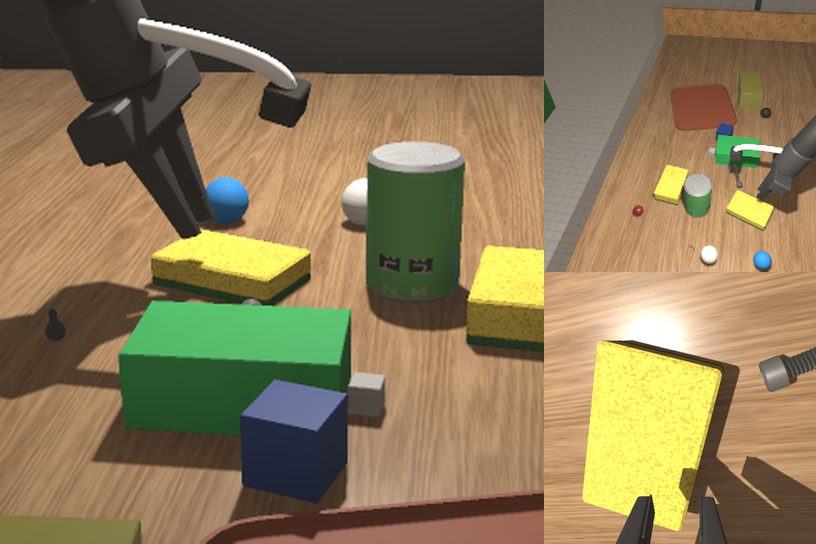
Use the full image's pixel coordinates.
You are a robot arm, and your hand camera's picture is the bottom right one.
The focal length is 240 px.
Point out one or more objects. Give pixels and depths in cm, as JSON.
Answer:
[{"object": "sponge", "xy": [647, 428], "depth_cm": 14.4}]

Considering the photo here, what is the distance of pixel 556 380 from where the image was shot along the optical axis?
0.178 meters

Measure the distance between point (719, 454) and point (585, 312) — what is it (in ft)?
0.421

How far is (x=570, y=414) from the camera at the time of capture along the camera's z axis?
18.3cm

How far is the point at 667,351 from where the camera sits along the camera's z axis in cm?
15.4

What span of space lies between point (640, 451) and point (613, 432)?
2.0cm

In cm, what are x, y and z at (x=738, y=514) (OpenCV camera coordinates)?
(4.3, 7.8, 17.5)

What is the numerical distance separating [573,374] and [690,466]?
103 millimetres

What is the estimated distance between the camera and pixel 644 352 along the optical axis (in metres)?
0.133

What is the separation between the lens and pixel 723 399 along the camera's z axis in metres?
0.155

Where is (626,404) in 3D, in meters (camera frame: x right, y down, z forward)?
(-0.031, -0.002, 0.143)

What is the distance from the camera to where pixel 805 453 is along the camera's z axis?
0.498 ft

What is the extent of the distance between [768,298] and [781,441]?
87 millimetres

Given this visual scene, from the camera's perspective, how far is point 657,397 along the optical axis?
5.39 inches

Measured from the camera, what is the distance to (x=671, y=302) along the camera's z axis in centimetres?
14.6
